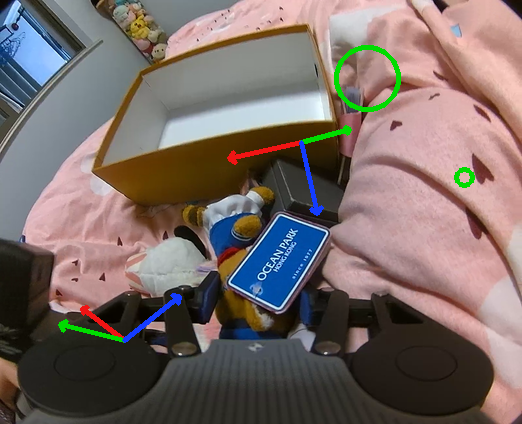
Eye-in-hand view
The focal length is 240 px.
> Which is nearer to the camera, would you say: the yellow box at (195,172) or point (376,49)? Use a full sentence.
Depth-wise, of the yellow box at (195,172) and point (376,49), the nearer is point (376,49).
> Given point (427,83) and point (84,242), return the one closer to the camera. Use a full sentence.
Of the two, point (427,83) and point (84,242), the one nearest the camera is point (427,83).
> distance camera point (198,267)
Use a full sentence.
The camera sees point (198,267) at a depth of 26.5 centimeters.
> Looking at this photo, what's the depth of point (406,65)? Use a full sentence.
Relative to the camera, point (406,65) sits at a depth of 14.2 centimeters.
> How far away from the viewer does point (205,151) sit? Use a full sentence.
Seen from the camera, point (205,151) lies at a depth of 22.3 centimeters.
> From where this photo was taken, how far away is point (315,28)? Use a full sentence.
Point (315,28) is at a depth of 25.1 centimeters.
